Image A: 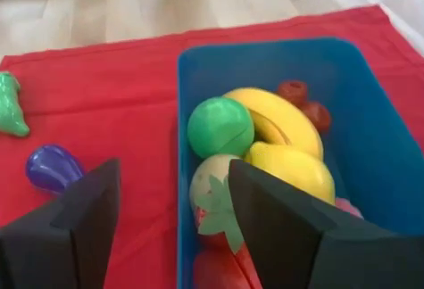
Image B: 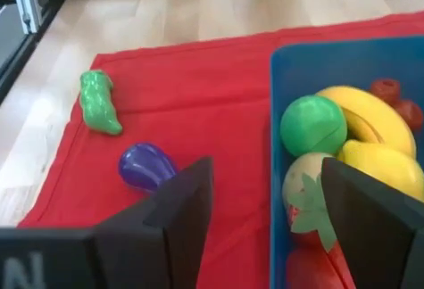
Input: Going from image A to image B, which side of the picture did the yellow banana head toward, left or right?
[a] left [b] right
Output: b
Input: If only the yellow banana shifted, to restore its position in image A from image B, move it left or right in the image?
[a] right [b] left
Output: b
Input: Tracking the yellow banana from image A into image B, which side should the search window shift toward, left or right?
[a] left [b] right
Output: b
